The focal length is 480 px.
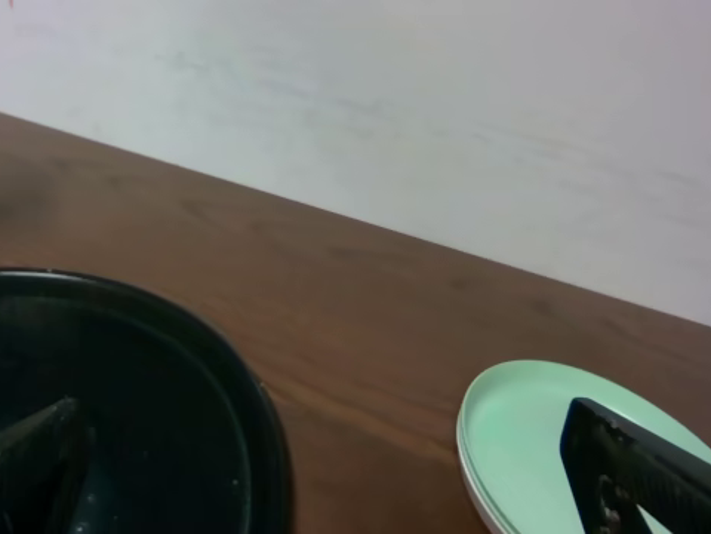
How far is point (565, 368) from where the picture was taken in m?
0.394

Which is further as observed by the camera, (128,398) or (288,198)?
(288,198)

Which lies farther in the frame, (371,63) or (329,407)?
(371,63)

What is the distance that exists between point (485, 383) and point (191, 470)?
0.213m

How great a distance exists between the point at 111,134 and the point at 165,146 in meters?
0.092

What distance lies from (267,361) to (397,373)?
0.344 feet

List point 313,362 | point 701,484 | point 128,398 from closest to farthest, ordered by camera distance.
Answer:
point 701,484
point 128,398
point 313,362

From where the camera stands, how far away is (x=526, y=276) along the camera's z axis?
602 mm

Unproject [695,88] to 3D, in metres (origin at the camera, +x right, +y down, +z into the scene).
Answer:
(0.335, -0.177, 0.499)

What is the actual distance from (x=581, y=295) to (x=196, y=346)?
0.454 meters

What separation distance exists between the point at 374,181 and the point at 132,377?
39.1cm

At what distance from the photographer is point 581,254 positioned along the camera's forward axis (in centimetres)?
59.1

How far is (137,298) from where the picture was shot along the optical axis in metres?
0.363

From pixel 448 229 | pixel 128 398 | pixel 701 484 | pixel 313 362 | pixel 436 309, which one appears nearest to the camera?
pixel 701 484

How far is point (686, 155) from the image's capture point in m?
0.524

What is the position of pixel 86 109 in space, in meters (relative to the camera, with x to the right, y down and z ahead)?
(-0.396, -0.233, 0.674)

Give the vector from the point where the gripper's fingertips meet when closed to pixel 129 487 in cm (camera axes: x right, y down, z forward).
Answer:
(-11.6, 8.6, 15.9)

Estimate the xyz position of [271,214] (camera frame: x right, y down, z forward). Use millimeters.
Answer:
(-107, -66, 602)

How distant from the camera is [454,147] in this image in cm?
57.5

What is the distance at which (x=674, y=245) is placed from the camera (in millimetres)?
563

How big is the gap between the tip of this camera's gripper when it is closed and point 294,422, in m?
0.240

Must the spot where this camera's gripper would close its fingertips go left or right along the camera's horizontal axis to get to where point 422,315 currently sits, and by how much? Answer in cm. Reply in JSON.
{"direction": "right", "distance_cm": 7.2}

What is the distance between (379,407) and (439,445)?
0.048 meters

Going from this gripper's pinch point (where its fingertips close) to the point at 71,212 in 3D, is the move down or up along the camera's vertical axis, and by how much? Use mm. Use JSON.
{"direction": "up", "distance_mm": 93}

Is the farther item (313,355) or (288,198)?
(288,198)

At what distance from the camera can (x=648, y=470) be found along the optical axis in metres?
0.075

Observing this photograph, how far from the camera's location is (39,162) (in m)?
0.593
